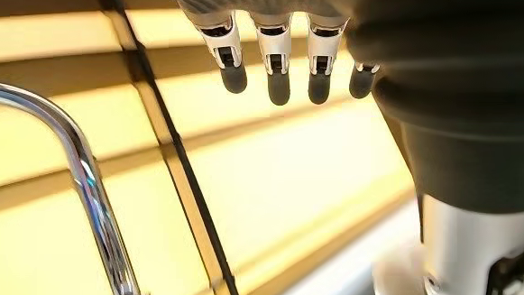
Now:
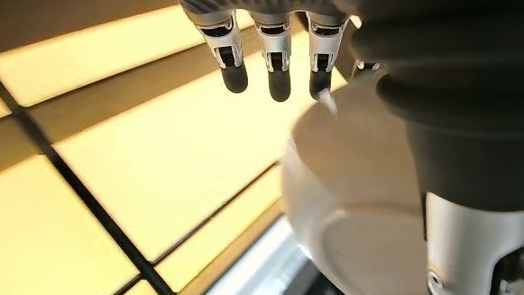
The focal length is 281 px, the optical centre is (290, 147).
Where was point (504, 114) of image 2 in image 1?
on the gripper
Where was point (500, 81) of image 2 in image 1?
on the gripper
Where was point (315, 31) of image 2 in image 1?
on the gripper
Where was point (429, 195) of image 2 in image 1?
on the gripper
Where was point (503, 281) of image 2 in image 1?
on the gripper
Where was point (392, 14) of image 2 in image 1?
on the gripper
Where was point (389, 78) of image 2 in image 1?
on the gripper
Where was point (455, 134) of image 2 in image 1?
on the gripper
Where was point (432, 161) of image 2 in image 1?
on the gripper
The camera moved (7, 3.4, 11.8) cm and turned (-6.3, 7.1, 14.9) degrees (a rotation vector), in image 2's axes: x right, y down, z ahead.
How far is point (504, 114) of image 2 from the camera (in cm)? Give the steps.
In image 1: it moves with the camera, so can't triangulate
Depth ≈ 5.1 cm
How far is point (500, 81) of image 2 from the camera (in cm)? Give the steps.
In image 1: it moves with the camera, so can't triangulate
Depth ≈ 4.9 cm
